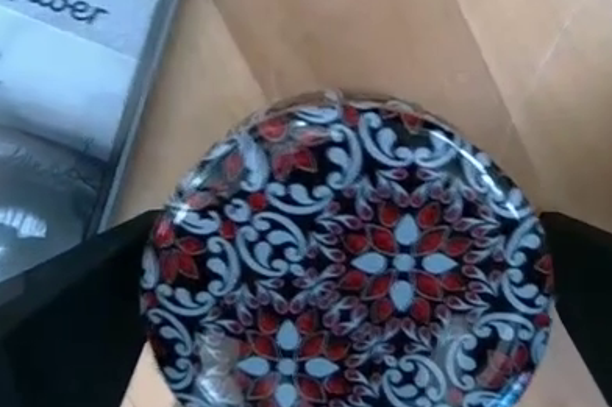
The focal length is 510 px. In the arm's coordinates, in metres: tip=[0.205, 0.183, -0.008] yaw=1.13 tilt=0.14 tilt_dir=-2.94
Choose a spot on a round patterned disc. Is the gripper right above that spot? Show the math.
Round patterned disc: at (344, 278)
Spot straight below the gripper: (357, 237)
Error right in the picture: about -0.003 m
Error up in the picture: about 0.005 m (measured in the arm's xy plane; from this camera angle, the point appears below the landing spot)
Picture right, in the arm's axes = (cos(yaw), sin(yaw)) = (cos(1.13), sin(1.13)) = (0.427, 0.904)
Picture up, in the arm's axes = (-sin(yaw), cos(yaw)) = (-0.904, 0.427)
Move = error right * picture right + error up * picture up = -0.003 * (0.427, 0.904) + 0.005 * (-0.904, 0.427) = (-0.006, -0.001) m
Target = tip + move = (0.205, 0.183) + (-0.006, -0.001) = (0.199, 0.182) m
Distance to move = sqrt((-0.006)^2 + (-0.001)^2) = 0.006 m
Lined up (within 0.02 m)? 0.006 < 0.02, so yes
